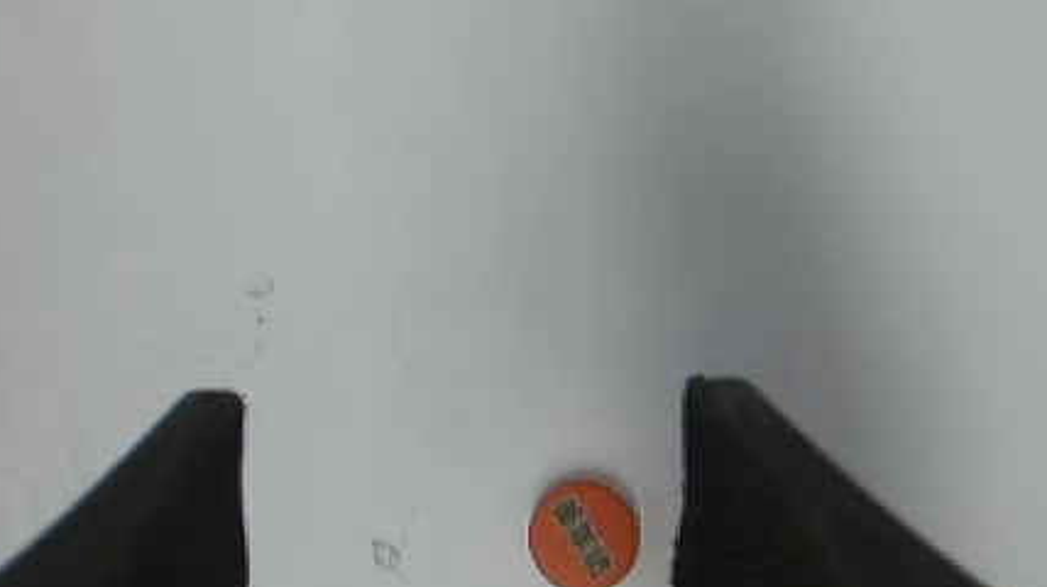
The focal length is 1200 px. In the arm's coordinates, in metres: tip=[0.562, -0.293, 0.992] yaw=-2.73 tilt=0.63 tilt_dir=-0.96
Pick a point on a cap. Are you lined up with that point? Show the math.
Cap: at (583, 531)
Where the gripper would land, going straight down: (560, 462)
Offset right in the picture ≈ 0.005 m
Offset up in the picture ≈ -0.018 m
Picture right, in the arm's axes = (cos(yaw), sin(yaw)) = (cos(-2.73), sin(-2.73)) = (-0.916, -0.400)
Picture up, in the arm's axes = (-sin(yaw), cos(yaw)) = (0.400, -0.916)
Move = offset right × picture right + offset up × picture up = 0.005 × (-0.916, -0.400) + (-0.018) × (0.400, -0.916) = (-0.012, 0.014) m
Target = tip + move = (0.562, -0.293) + (-0.012, 0.014) = (0.550, -0.279) m
Length of the move = √((-0.012)² + 0.014²) = 0.018 m
Lined up (within 0.02 m)? 0.018 < 0.02, so yes
